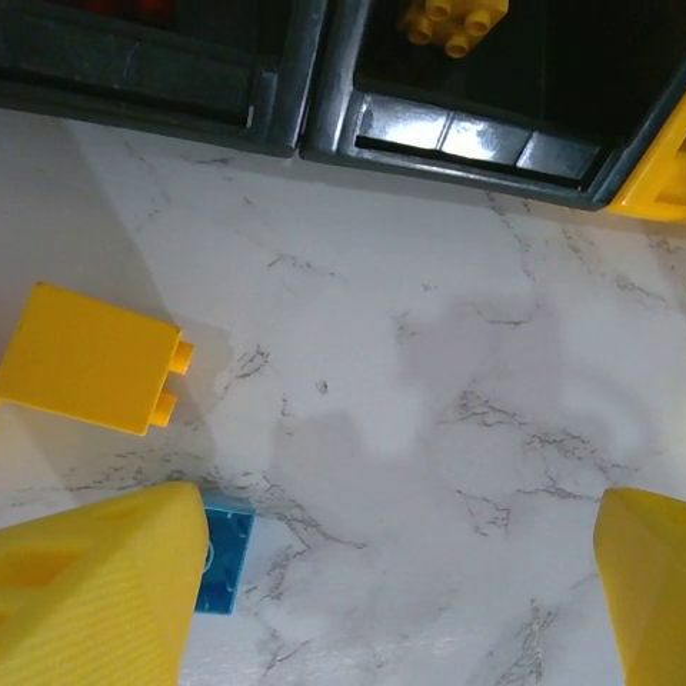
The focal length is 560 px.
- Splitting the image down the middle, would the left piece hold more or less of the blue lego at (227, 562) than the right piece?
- more
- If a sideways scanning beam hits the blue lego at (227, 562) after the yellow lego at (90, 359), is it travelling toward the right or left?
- right
